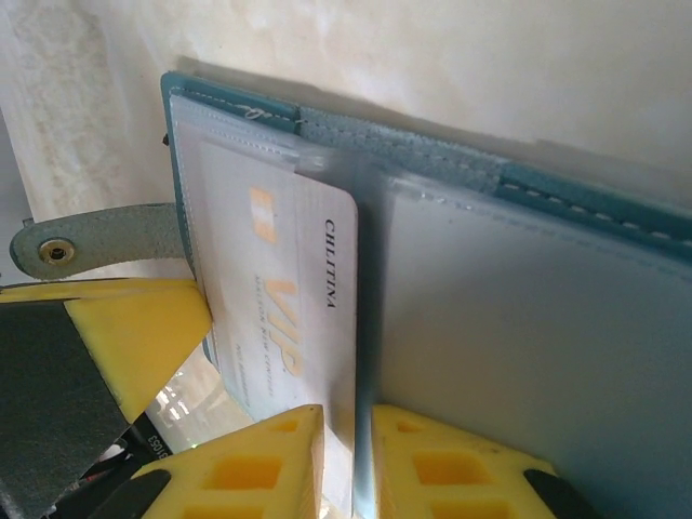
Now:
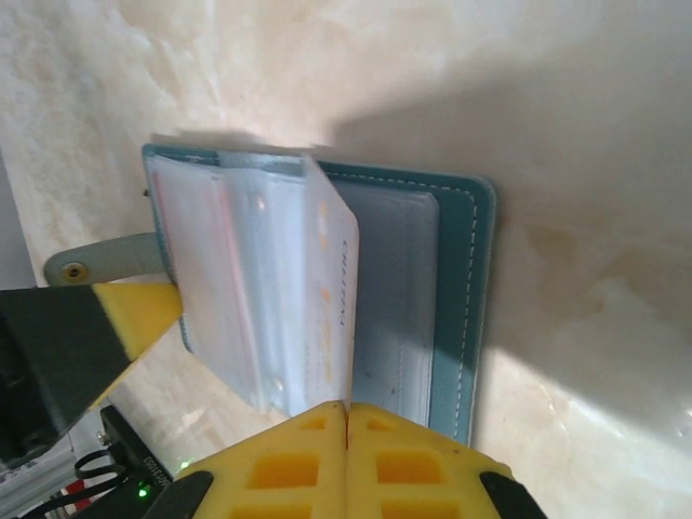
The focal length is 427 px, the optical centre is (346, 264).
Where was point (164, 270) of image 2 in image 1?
[185, 257]
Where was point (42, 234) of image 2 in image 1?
[37, 162]
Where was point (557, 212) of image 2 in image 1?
out of view
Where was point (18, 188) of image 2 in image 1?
[8, 101]
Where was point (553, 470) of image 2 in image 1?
out of view
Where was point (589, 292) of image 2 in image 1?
out of view
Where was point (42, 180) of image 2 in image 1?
[33, 95]
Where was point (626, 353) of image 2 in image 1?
out of view
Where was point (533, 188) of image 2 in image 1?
out of view
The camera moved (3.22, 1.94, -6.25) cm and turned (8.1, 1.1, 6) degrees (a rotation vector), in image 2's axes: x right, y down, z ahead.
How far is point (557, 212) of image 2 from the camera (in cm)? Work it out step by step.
In image 1: out of view, so can't triangulate
Depth: about 8.4 cm
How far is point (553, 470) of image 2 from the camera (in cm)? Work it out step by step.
In image 1: out of view, so can't triangulate
Depth: about 10.2 cm
